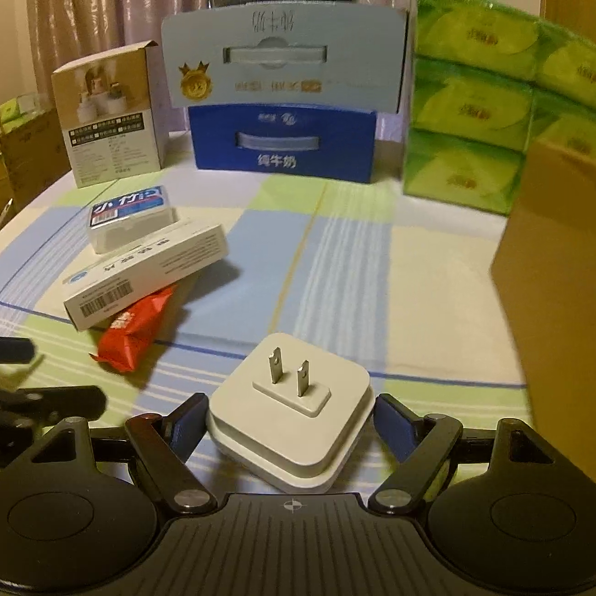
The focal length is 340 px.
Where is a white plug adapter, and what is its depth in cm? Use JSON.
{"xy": [293, 412], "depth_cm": 12.1}
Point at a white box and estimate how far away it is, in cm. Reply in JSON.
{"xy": [146, 279], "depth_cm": 20.9}
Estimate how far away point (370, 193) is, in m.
0.356
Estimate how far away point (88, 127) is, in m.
0.338
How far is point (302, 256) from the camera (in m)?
0.277
